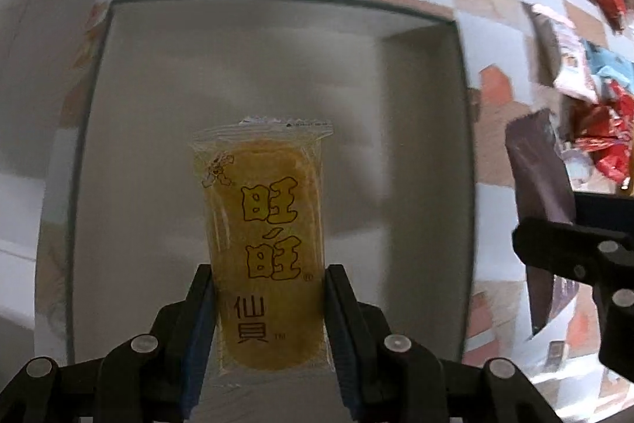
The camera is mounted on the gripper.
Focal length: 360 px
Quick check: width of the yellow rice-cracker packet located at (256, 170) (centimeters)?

Approximately 3.7 cm.

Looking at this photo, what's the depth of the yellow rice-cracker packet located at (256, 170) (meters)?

I'd estimate 0.111 m.

